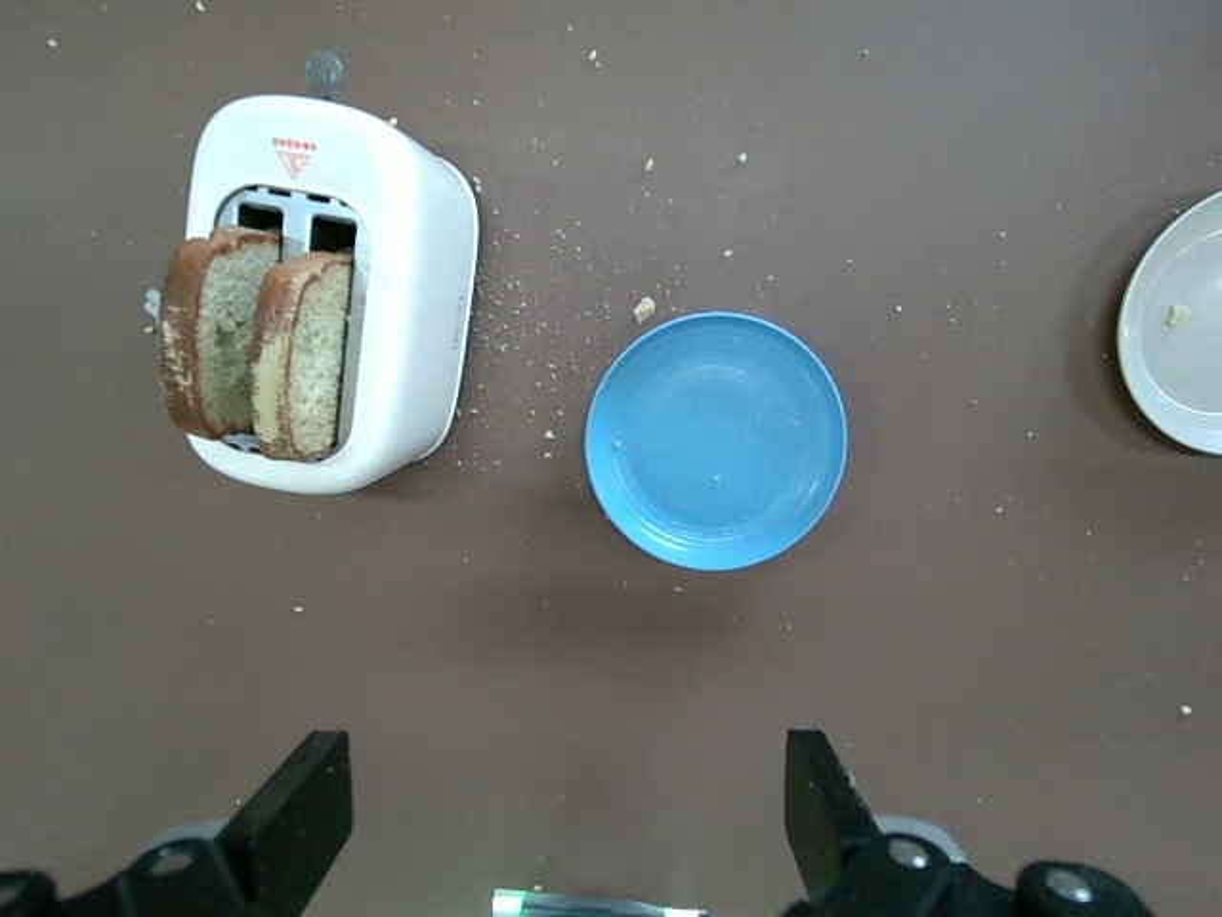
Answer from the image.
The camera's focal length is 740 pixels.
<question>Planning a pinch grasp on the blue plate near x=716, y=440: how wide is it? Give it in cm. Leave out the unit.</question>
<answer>19.8</answer>
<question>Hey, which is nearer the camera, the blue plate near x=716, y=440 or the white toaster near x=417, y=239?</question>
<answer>white toaster</answer>
